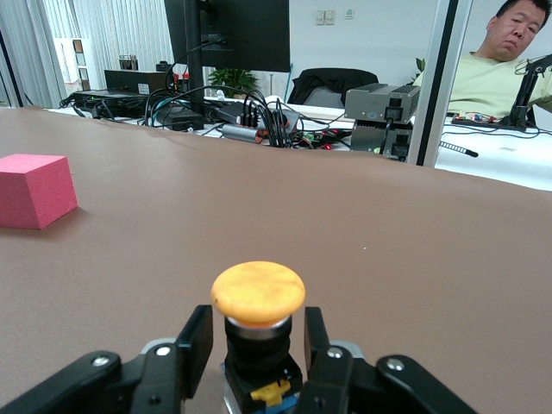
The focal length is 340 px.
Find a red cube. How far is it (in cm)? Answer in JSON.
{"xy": [34, 190], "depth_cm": 31.5}
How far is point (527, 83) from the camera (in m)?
0.950
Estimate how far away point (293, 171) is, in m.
0.521
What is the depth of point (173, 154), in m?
0.586
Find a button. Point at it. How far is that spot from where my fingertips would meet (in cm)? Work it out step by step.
Where the fingertips would meet: pixel (257, 337), depth ≈ 16.4 cm
Button: pixel (257, 293), depth ≈ 12.9 cm
Forward = object depth - fingertip depth = 12.9 - 16.4 = -3.5 cm
Right of the fingertips ≈ 0.2 cm
Down from the fingertips ≈ -3.0 cm
Distance = √(forward² + right² + down²) = √((-3.5)² + 0.2² + (-3.0)²) = 4.6 cm
